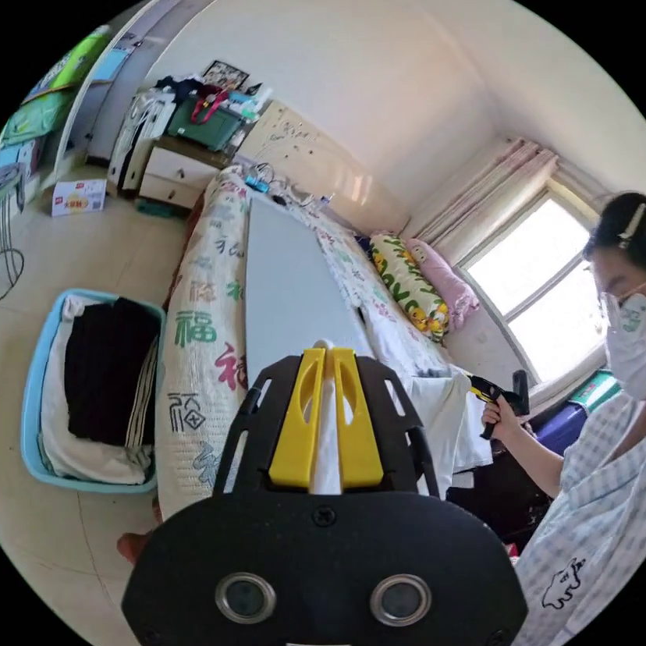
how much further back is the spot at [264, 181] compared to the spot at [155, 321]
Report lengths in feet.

about 2.4 feet

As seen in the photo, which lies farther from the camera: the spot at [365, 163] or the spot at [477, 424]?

the spot at [365, 163]

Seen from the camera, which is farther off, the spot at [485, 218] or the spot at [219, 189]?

the spot at [485, 218]

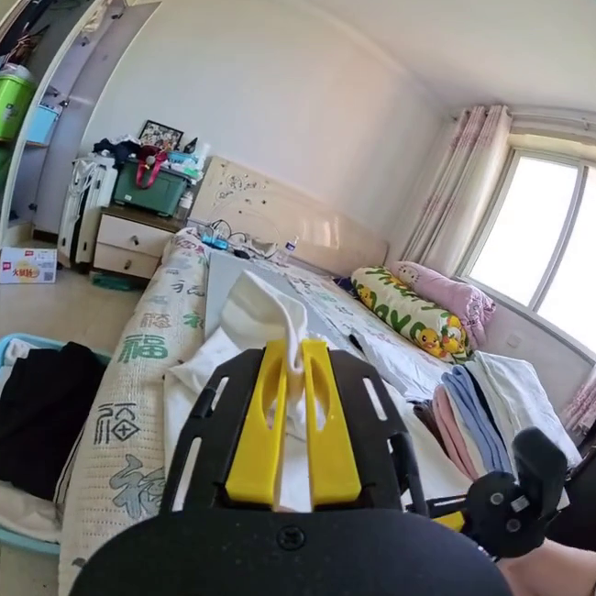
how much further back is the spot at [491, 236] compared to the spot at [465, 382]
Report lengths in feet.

about 4.3 feet

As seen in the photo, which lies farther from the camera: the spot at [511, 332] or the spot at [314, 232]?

the spot at [314, 232]

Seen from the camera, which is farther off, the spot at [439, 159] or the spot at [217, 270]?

the spot at [439, 159]

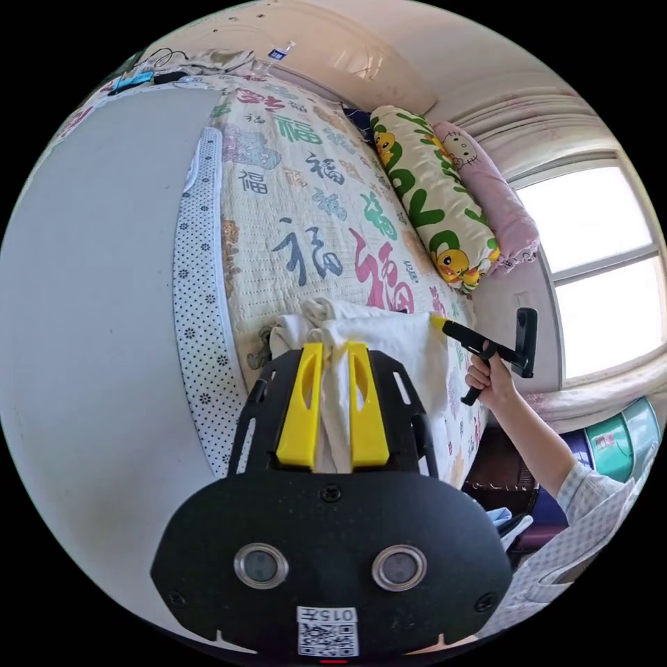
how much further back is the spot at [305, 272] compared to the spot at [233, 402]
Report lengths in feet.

about 0.3 feet

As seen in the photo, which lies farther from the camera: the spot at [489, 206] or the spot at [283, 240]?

the spot at [489, 206]

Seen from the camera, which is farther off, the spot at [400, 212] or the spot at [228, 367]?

the spot at [400, 212]

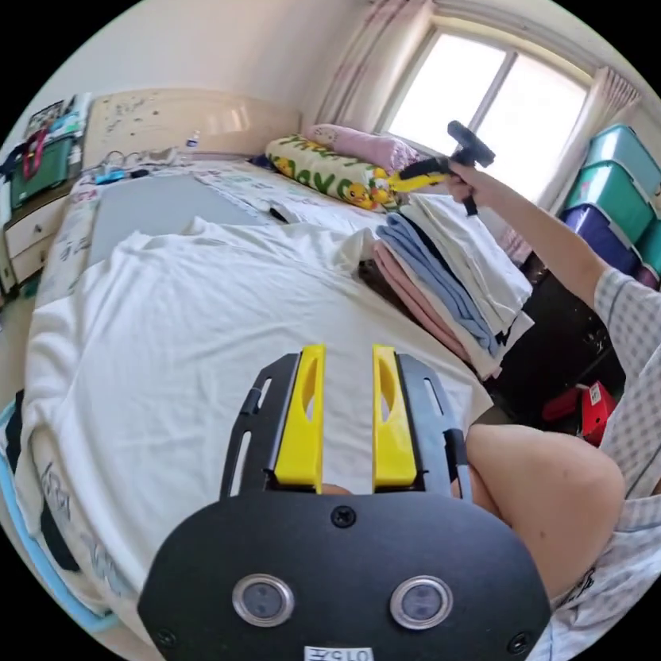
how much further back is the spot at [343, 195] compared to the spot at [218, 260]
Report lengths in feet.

about 2.4 feet

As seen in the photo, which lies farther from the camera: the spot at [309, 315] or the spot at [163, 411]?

the spot at [309, 315]

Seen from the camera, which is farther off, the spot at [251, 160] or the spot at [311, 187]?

the spot at [251, 160]

